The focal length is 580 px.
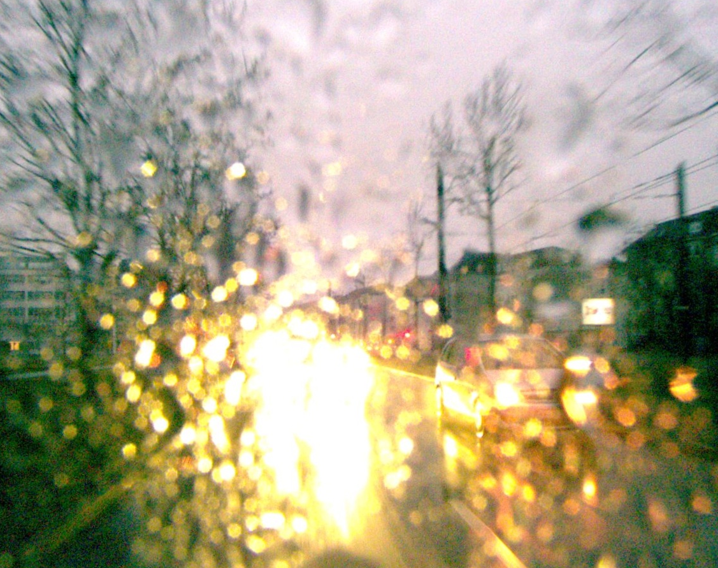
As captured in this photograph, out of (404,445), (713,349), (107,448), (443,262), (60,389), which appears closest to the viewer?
(107,448)

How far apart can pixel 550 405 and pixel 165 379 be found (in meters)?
17.5

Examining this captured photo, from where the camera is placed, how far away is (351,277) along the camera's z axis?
48.8 meters

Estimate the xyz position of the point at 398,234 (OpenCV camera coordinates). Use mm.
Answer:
(1771, -2300, 28154)

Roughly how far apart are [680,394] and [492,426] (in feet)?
27.7

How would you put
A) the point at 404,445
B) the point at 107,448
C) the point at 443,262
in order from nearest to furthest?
the point at 107,448
the point at 404,445
the point at 443,262

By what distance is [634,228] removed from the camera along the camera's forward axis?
29.6 metres

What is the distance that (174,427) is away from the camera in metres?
9.93

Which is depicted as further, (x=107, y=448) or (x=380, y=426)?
(x=380, y=426)

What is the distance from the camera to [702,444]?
25.9ft

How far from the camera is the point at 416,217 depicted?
93.6 feet

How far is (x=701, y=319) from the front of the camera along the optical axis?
1693 inches

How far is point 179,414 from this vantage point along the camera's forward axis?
11.9 metres

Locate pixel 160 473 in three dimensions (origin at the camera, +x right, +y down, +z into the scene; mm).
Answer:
(-2628, 2480, 7222)

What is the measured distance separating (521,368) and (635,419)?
2.25 meters

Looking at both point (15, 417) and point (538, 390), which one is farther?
point (15, 417)

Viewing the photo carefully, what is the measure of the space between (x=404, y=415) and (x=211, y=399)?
18.7 feet

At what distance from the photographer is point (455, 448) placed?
28.8 ft

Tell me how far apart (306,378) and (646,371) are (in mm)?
15063

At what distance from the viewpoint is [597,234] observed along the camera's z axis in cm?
3059

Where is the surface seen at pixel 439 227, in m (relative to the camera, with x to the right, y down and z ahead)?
(3.11, -2.15, 23.81)

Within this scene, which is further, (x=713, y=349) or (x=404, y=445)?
(x=713, y=349)

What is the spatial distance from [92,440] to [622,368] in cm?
2529
